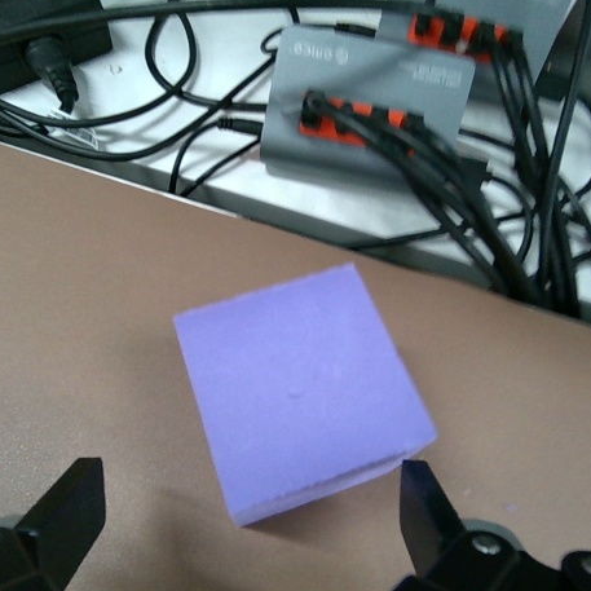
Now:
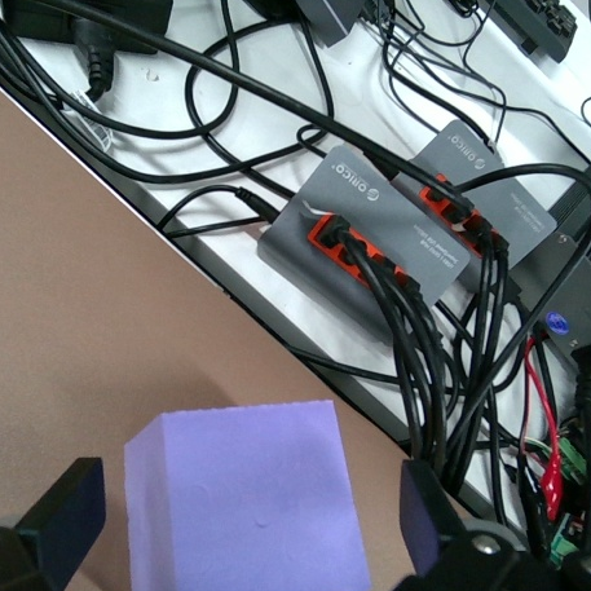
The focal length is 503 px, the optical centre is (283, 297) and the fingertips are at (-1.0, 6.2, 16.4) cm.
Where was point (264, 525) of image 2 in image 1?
[298, 394]
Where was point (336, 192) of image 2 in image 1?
[304, 72]
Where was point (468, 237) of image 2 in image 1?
[474, 50]
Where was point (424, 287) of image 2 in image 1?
[431, 118]
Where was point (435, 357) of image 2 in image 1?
[465, 180]
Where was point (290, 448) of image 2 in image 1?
[313, 318]
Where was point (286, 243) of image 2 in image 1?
[283, 147]
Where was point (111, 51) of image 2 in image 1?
[66, 63]
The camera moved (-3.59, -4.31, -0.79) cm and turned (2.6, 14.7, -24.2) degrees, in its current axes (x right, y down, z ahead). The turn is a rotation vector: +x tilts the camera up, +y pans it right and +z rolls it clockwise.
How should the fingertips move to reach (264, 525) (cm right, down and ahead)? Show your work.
In image 1: (298, 394)
Lens distortion: small
With the camera's turn undone = (298, 394) rotated by (-2.6, -14.7, 24.2) degrees = (122, 391)
Disparity in x = 122 - 264 = -142 px
Pixels from centre = 122 - 283 = -161 px
Depth = (focal length * move right - pixels from centre * move ahead) / disparity = (503 * (-3.59) - (-161) * (-0.79)) / (-142) = (-1805.77 - 127.19) / (-142) = -1932.96 / (-142) = 13.6 cm
Right of the camera = (x - centre x) * depth / focal length = (264 - 283) * 13.6 / 503 = -0.5 cm
Down from the camera = (y - centre y) * depth / focal length = (525 - 297) * 13.6 / 503 = 6.2 cm
Offset = (right, down, depth) - fingertips = (-0.5, 6.2, 13.6) - (-1.0, 6.2, 16.4) = (0.5, 0.0, -2.8) cm
Would closing now pinch that exact spot? maybe
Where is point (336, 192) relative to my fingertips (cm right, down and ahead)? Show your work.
In image 1: (304, 72)
Lens distortion: small
With the camera's turn undone = (304, 72) rotated by (-2.6, -14.7, 24.2) degrees = (263, 100)
Disparity in y = 100 - 192 = -92 px
Pixels from centre = 100 - 297 = -197 px
Depth = (focal length * move down - pixels from centre * move ahead) / disparity = (503 * (-4.31) - (-197) * (-0.79)) / (-92) = (-2167.93 - 155.63) / (-92) = -2323.56 / (-92) = 25.3 cm
Right of the camera = (x - centre x) * depth / focal length = (336 - 283) * 25.3 / 503 = 2.7 cm
Down from the camera = (y - centre y) * depth / focal length = (192 - 297) * 25.3 / 503 = -5.3 cm
Offset = (right, down, depth) - fingertips = (2.7, -5.3, 25.3) - (-1.0, 6.2, 16.4) = (3.7, -11.5, 8.9) cm
Would closing now pinch that exact spot? no
